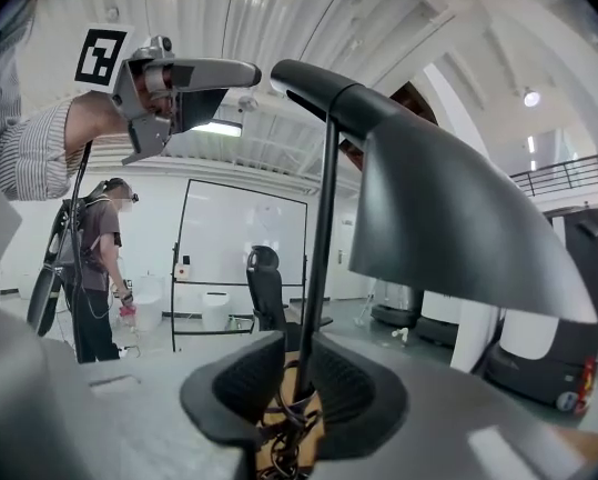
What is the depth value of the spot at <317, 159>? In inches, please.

About 99.9 inches

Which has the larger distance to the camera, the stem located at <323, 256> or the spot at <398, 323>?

The spot at <398, 323>

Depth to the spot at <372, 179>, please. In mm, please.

About 88 millimetres

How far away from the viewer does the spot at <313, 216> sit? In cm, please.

About 347.6 centimetres

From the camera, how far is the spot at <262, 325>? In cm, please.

About 112.2 centimetres

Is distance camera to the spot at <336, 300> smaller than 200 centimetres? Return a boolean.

False

